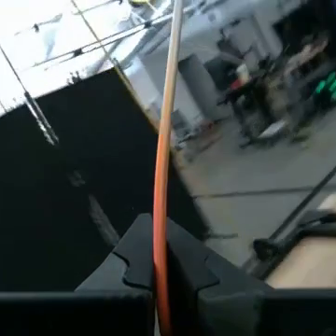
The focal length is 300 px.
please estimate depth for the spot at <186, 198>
approximately 2663 millimeters
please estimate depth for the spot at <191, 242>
approximately 82 millimeters
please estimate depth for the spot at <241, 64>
approximately 4859 millimeters
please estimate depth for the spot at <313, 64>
approximately 4725 millimeters
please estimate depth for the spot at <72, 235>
approximately 2033 millimeters
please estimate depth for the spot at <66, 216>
approximately 2027 millimeters
